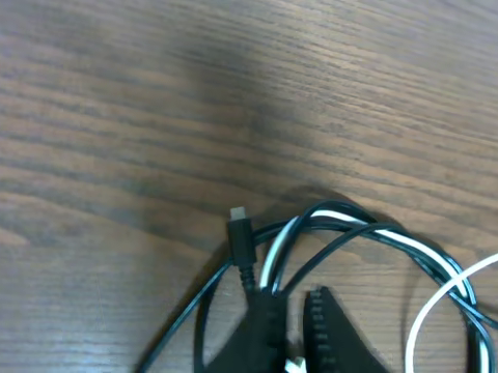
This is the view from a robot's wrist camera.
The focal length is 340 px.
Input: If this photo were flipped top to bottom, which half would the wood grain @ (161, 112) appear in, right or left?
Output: left
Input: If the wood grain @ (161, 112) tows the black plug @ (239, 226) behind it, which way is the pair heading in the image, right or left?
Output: left
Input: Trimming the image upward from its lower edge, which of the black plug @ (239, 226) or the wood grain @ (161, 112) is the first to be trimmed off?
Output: the black plug
